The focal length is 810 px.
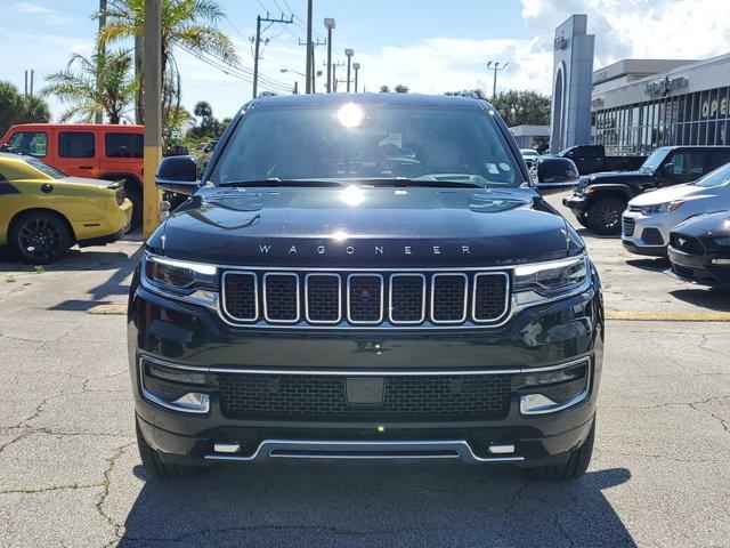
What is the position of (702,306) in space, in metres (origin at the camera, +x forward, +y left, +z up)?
(8.62, -3.57, -0.34)

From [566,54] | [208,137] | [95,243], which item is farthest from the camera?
[566,54]

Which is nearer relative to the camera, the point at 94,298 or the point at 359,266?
the point at 359,266

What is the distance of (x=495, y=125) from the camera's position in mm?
4820

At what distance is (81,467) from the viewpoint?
12.8 feet

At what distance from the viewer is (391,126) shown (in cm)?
466

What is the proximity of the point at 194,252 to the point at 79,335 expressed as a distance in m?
4.14

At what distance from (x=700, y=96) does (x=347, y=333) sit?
118 feet

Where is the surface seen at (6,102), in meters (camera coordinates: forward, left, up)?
(50.41, 22.21, 10.63)

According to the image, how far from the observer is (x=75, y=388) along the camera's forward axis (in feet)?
17.2

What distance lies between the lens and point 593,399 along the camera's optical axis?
3.30 meters

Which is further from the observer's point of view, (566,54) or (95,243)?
(566,54)

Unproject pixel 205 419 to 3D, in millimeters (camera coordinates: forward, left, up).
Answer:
(3080, 602, -550)

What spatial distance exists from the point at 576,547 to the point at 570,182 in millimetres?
2415

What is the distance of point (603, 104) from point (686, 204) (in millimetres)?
41559

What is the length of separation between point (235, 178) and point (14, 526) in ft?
6.64

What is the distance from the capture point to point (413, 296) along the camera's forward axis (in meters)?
3.03

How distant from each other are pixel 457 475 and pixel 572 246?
4.13ft

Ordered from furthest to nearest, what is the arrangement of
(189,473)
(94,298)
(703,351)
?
(94,298)
(703,351)
(189,473)

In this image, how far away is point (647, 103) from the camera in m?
42.0

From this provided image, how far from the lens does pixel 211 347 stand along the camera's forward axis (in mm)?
3023

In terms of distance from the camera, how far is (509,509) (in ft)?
11.5
